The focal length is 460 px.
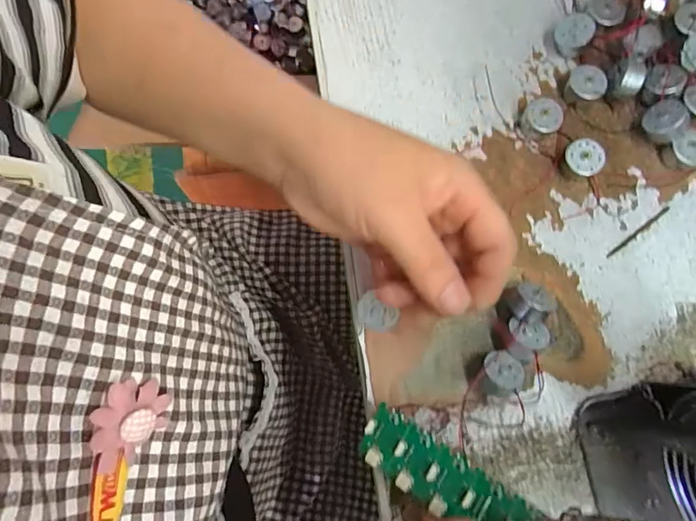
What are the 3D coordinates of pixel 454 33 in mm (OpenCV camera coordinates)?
(73, -156, 317)

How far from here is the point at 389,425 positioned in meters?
0.244

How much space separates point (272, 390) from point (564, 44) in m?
0.323

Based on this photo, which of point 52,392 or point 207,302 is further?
point 207,302

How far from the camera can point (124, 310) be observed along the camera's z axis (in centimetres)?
19.7

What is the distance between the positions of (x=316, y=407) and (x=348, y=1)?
0.360 meters

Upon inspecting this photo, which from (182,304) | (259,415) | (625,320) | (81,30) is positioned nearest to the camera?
(182,304)

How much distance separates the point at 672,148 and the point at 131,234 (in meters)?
0.314

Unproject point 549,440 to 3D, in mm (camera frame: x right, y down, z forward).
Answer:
(115, 103, 262)

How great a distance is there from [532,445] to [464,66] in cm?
24.3

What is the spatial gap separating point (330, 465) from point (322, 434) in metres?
0.030

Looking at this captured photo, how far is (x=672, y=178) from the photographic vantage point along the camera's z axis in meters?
0.294

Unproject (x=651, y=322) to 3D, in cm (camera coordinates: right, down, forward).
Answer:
(18.1, 3.7, 27.5)

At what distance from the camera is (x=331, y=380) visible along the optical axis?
462 mm

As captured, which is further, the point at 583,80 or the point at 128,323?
the point at 583,80

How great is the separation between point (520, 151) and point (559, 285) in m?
0.089

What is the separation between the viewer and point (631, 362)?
0.271m

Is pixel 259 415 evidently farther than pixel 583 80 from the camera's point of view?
Yes

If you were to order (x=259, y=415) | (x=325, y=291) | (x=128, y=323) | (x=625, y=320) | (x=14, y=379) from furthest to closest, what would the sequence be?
(x=325, y=291) → (x=259, y=415) → (x=625, y=320) → (x=128, y=323) → (x=14, y=379)

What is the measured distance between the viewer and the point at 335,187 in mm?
199

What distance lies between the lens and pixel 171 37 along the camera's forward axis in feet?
0.791

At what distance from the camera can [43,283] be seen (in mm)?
169

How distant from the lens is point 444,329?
27.6 cm
